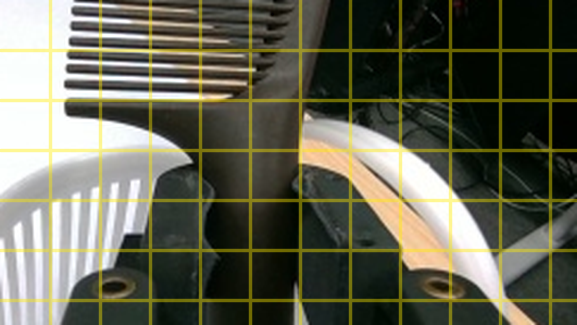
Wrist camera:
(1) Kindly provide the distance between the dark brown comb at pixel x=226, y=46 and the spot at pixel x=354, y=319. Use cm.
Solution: approx. 5.0 cm
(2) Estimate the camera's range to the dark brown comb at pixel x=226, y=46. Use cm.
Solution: approx. 9.1 cm
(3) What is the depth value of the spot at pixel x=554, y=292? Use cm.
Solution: approx. 136.3 cm
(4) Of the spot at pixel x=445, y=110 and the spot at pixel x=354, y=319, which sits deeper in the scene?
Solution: the spot at pixel x=445, y=110
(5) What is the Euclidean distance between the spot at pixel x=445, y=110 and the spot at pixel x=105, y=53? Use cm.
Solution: approx. 180.8 cm
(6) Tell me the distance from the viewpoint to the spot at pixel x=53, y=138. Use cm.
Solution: approx. 28.0 cm
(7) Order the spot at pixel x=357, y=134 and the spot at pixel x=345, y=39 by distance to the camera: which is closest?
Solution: the spot at pixel x=357, y=134
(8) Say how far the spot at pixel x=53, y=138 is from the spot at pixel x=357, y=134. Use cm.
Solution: approx. 21.6 cm
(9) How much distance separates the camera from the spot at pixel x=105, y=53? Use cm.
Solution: approx. 8.8 cm
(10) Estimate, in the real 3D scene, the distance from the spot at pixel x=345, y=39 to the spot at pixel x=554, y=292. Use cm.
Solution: approx. 85.0 cm
